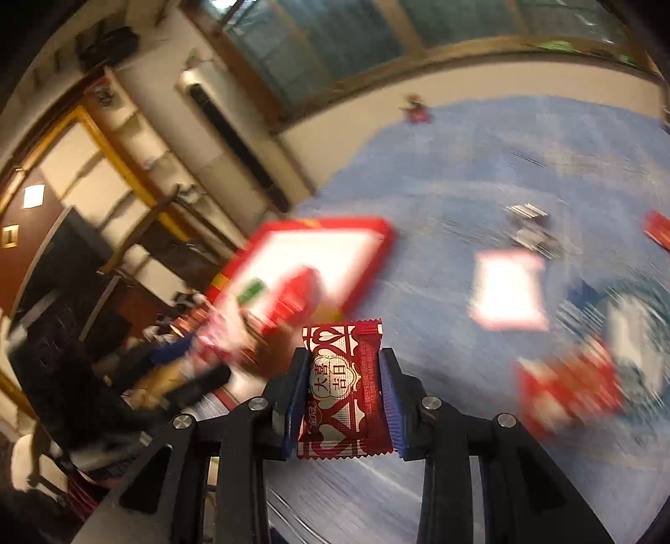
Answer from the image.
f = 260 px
**Question:** Measured from the camera, is the spot at (415,74) farther than the spot at (382,99)?
**Answer:** no

**Question:** At what distance from the camera does the spot at (179,96) appear?
**Answer:** 129.8 centimeters

**Question:** Could you estimate how far the spot at (495,201) is from the camera?
**Answer:** 24.0 centimeters

